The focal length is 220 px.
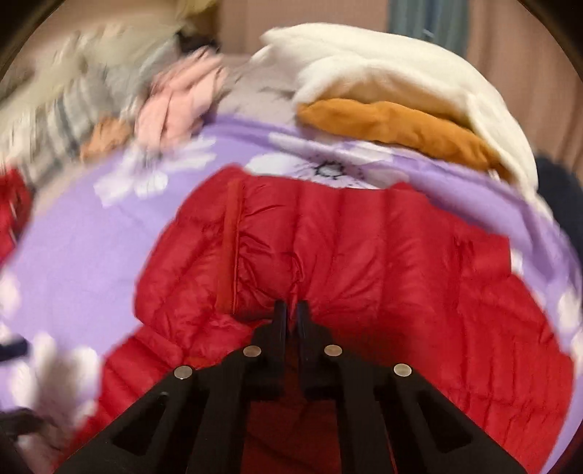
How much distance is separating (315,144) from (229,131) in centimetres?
17.6

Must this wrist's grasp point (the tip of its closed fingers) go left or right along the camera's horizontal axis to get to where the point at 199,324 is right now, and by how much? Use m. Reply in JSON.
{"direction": "left", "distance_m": 0.055}

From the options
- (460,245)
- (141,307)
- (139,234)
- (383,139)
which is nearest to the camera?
(141,307)

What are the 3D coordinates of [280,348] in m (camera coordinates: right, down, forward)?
(-0.004, 0.037, 0.081)

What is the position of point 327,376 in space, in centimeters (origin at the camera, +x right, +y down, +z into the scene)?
(1.2, 4.3, 6.9)

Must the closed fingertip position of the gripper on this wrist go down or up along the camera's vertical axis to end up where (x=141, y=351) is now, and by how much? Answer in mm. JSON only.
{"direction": "down", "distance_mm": 28}

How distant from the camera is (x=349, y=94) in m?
0.233

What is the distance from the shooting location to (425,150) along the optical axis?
225 mm

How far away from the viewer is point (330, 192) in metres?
0.170

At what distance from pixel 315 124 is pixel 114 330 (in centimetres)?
32.3

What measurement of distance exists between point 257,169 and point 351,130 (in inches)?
5.24

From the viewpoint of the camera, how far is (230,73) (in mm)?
386

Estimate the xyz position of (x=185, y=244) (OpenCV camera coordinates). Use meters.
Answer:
(-0.071, -0.005, 0.140)

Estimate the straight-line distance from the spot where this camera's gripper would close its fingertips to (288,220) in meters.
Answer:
0.059

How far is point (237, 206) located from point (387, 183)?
7.73 inches

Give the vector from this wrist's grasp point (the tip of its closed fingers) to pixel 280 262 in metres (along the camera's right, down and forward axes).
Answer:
(-0.008, -0.030, 0.006)

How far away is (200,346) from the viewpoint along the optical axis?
4.47 inches

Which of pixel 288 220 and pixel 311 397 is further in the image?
pixel 288 220

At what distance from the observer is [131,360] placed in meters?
0.104

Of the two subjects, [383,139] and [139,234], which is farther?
[383,139]

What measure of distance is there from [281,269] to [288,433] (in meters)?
0.096

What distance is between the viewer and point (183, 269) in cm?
13.5

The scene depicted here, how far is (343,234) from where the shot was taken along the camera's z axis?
152mm

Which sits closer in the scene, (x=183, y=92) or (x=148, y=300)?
(x=148, y=300)

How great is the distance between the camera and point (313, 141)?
11.27 inches

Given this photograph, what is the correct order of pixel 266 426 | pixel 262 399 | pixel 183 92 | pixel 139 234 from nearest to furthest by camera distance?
pixel 262 399, pixel 266 426, pixel 139 234, pixel 183 92

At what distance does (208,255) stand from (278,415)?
0.104 m
